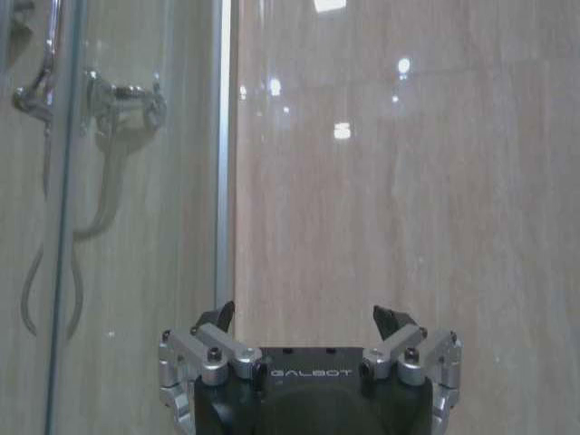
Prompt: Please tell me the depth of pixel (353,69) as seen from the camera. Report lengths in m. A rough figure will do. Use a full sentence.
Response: The camera is separated from pixel (353,69) by 0.61 m.

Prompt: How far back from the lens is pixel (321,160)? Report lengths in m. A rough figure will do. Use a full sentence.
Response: Measured from the camera, pixel (321,160) is 0.60 m away.

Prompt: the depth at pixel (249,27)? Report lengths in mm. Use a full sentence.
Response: In this image, the depth of pixel (249,27) is roughly 671 mm.

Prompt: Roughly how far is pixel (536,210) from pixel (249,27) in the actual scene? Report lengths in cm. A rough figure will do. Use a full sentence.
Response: The distance from pixel (536,210) to pixel (249,27) is 63 cm.

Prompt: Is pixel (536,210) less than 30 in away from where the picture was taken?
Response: yes

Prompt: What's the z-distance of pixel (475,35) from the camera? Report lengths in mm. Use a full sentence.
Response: The estimated depth of pixel (475,35) from the camera is 574 mm.

